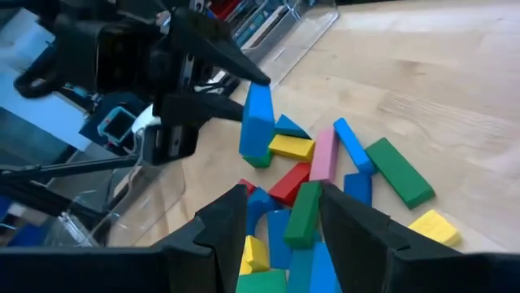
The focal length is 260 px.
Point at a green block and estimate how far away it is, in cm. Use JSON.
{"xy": [405, 179], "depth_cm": 23.0}
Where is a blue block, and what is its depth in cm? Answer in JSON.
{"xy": [361, 161], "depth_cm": 25.7}
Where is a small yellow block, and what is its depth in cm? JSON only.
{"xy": [432, 226], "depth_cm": 19.6}
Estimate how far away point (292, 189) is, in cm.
30.1
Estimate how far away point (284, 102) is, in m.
0.455
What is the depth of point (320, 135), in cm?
33.1
